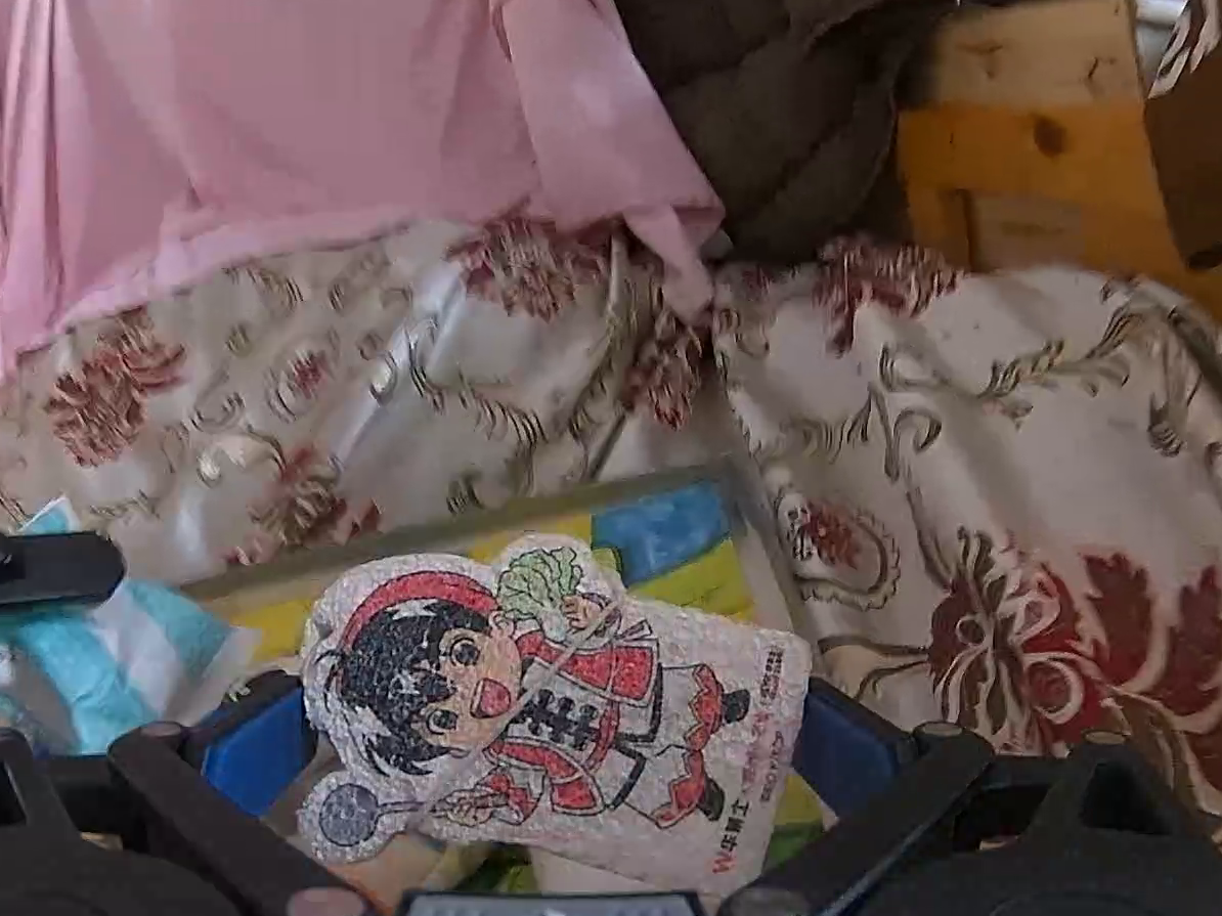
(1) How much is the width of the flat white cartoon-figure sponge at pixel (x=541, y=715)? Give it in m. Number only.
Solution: 0.053
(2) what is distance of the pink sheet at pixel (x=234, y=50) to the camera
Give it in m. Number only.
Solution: 0.759
